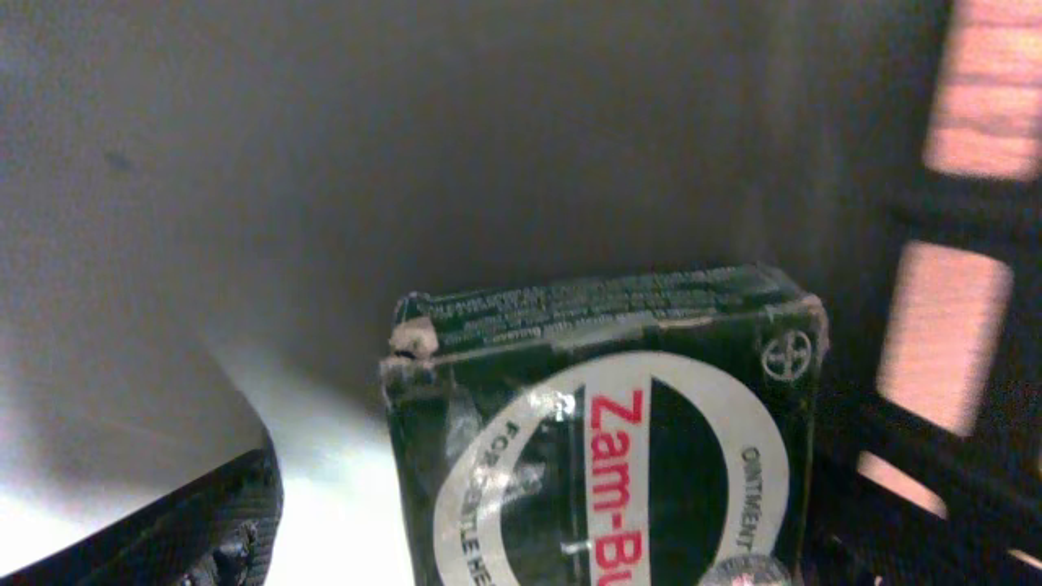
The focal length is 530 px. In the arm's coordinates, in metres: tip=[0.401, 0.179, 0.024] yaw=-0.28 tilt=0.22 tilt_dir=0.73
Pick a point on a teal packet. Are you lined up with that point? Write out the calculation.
Teal packet: pixel (598, 397)
Spot straight below the gripper: (518, 481)
Offset right in the picture ≈ 0.010 m
Offset up in the picture ≈ 0.022 m
Picture right, in the arm's axes = (cos(yaw), sin(yaw)) = (cos(-0.28), sin(-0.28)) = (0.961, -0.276)
Picture up, in the arm's axes = (-sin(yaw), cos(yaw)) = (0.276, 0.961)
Move = offset right × picture right + offset up × picture up = 0.010 × (0.961, -0.276) + 0.022 × (0.276, 0.961) = (0.016, 0.018) m
Target = tip + move = (0.401, 0.179) + (0.016, 0.018) = (0.417, 0.197) m
Distance to move = √(0.016² + 0.018²) = 0.024 m
Lined up (within 0.02 m)? 0.024 ≥ 0.02, so no
